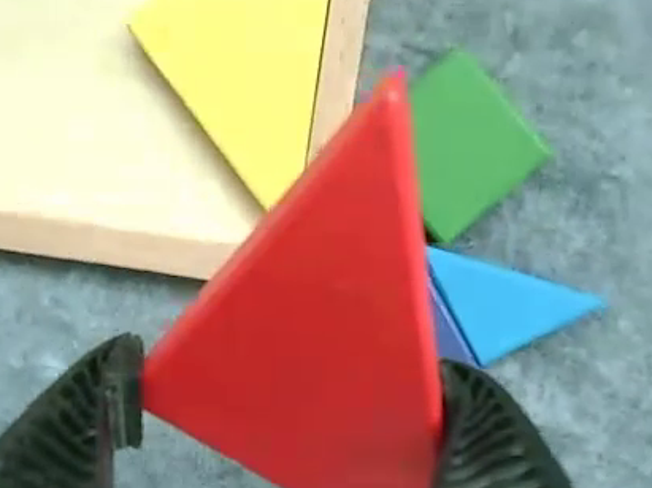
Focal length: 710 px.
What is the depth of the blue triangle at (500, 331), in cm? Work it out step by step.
True size ≈ 2.4 cm
Edges: (491, 364), (518, 273)
Size in the image = √((518 − 491)² + (364 − 273)²) = 95 px
Depth = focal length × true size / size in the image = 710 × 2.4 / 95 = 17.9 cm
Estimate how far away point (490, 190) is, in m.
0.174
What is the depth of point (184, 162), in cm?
18.6
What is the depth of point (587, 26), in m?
0.178
